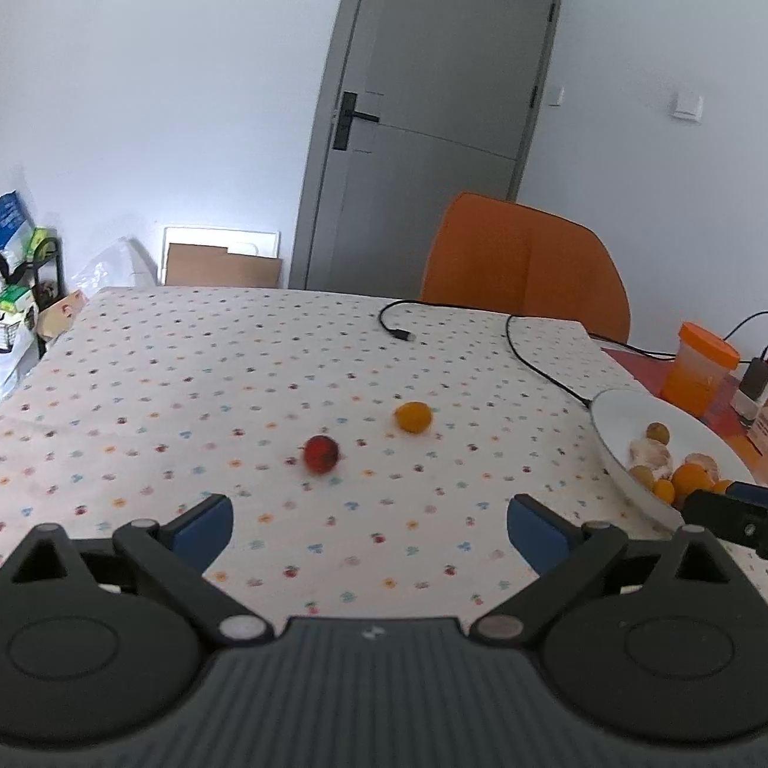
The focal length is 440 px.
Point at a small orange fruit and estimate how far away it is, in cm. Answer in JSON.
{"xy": [412, 416], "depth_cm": 33.8}
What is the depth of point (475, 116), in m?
1.482
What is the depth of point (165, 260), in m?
1.510
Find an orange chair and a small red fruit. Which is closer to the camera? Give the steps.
Orange chair: pixel (524, 260), depth: about 81.6 cm
Small red fruit: pixel (321, 453), depth: about 27.7 cm
Compare the depths: 27.7 < 81.6
Closer: small red fruit
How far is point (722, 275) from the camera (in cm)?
80.0
